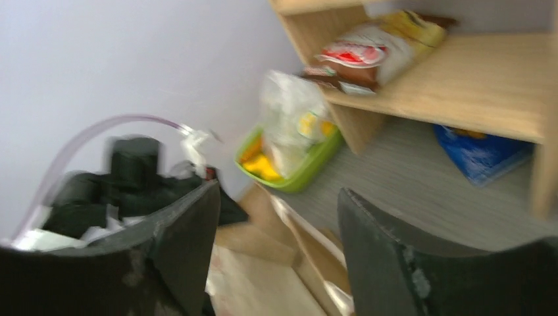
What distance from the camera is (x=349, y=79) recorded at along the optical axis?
493 millimetres

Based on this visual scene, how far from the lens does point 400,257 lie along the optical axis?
69 mm

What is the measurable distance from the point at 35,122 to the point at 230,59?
48.4 cm

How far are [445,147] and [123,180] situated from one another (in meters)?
0.633

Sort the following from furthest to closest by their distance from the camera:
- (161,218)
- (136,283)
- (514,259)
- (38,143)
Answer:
1. (38,143)
2. (161,218)
3. (136,283)
4. (514,259)

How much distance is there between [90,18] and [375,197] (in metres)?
0.741

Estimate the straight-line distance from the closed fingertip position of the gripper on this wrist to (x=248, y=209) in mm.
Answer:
396

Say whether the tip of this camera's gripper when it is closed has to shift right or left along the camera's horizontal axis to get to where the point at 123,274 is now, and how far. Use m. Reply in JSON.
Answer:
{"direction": "left", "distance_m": 0.030}

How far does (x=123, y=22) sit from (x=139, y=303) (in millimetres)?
739

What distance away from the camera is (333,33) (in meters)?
0.577

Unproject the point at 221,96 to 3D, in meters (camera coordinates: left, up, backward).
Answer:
(0.174, 0.183, -0.835)

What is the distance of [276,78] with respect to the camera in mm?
651

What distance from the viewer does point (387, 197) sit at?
2.114 feet

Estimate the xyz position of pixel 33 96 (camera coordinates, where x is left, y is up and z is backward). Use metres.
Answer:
(0.515, 0.131, -0.588)

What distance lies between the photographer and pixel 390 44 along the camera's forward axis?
1.597 ft

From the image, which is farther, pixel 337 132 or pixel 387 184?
pixel 337 132

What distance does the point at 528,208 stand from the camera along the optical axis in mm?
493

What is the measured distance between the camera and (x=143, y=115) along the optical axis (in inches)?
28.48

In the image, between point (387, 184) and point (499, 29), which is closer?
point (499, 29)

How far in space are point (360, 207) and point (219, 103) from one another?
30.68 inches

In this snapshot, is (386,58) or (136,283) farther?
(386,58)

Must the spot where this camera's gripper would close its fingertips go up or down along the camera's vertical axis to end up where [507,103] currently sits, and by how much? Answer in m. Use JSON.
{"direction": "up", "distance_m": 0.095}

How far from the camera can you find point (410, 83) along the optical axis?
20.35 inches

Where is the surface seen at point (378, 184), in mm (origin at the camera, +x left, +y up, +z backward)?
(-234, -61, -677)

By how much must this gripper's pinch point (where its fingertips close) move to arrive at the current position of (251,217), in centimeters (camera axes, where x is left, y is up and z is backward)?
(5.1, -9.3, -38.6)

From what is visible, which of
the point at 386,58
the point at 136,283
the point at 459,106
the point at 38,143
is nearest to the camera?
the point at 136,283

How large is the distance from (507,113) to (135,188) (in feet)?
1.723
